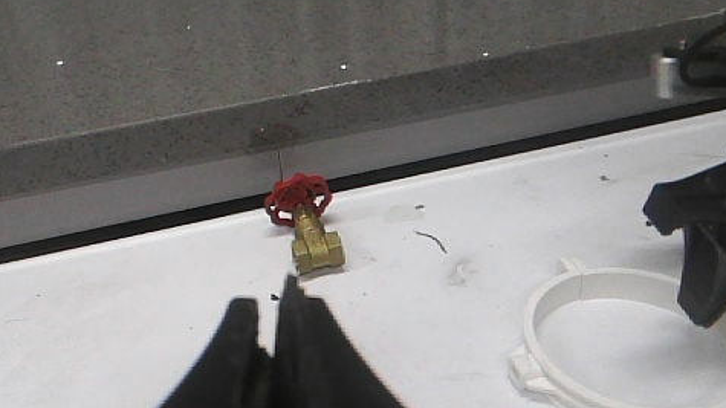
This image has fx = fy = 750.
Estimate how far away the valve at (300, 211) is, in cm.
56.2
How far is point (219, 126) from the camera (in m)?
0.566
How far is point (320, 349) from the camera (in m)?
0.100
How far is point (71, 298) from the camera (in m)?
0.536
